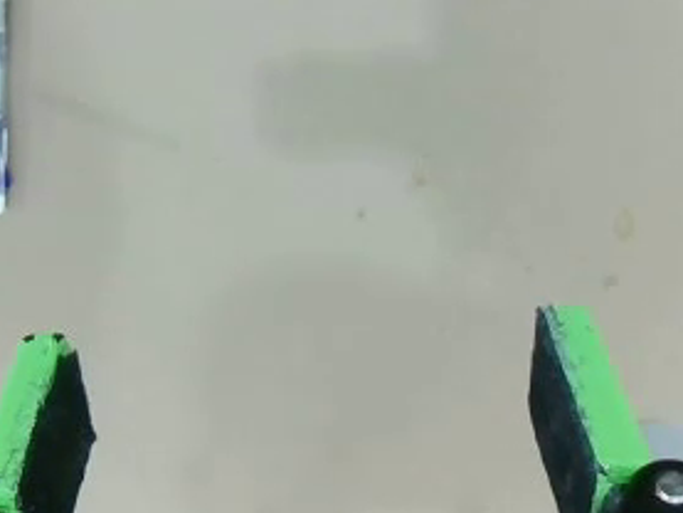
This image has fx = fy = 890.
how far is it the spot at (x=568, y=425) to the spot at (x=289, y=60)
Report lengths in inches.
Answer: About 9.0 in, straight-line.
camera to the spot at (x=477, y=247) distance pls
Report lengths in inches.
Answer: It's about 13.2 in away.
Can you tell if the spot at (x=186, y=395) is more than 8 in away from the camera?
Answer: yes
